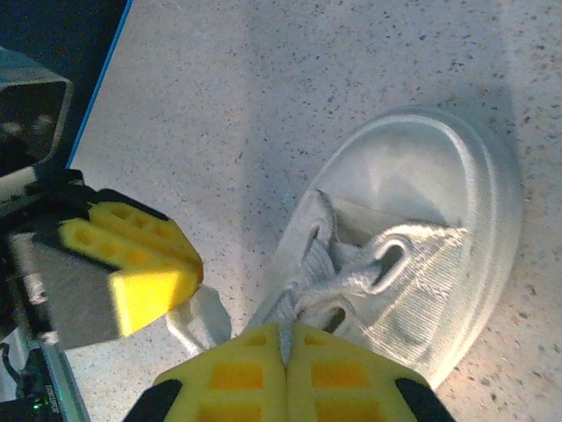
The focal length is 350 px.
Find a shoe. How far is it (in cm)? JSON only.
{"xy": [392, 261], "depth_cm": 12.5}
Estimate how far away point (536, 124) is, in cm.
14.9
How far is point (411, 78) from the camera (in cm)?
19.3
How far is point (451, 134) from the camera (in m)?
0.12
